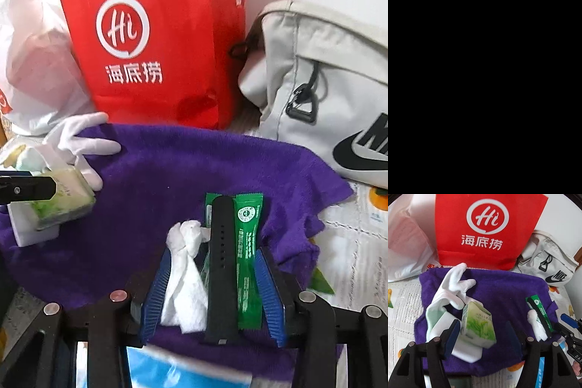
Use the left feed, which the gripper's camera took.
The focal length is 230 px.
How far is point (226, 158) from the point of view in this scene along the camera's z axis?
248 mm

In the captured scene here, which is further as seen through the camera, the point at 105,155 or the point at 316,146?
the point at 105,155

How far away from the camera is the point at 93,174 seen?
257 millimetres

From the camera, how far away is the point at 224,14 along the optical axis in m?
0.192

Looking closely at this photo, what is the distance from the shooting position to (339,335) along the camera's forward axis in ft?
0.178

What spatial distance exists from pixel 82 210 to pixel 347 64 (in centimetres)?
29.5

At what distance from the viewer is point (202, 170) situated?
0.828ft

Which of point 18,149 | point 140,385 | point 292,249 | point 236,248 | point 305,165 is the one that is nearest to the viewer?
point 140,385

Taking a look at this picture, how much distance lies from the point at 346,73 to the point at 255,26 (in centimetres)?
12.8

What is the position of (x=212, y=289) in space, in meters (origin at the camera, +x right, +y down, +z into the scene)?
(0.012, 0.069, 0.157)

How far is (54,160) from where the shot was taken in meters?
0.234

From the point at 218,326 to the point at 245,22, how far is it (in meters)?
0.347

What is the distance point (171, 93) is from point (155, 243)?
7.00 inches

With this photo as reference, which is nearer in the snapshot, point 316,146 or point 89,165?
point 316,146

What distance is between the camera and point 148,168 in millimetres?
268

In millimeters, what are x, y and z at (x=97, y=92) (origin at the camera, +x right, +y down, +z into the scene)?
(-156, -160, 317)

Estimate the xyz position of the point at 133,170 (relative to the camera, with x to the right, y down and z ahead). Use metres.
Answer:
(-0.072, -0.027, 0.269)

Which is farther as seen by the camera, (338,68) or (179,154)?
(179,154)

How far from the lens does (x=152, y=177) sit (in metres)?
0.257

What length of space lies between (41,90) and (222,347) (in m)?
0.414

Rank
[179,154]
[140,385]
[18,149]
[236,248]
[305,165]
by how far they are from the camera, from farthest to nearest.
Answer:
1. [18,149]
2. [179,154]
3. [305,165]
4. [236,248]
5. [140,385]

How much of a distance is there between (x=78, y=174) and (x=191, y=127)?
0.450ft

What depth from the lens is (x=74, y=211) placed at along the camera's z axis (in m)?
0.210
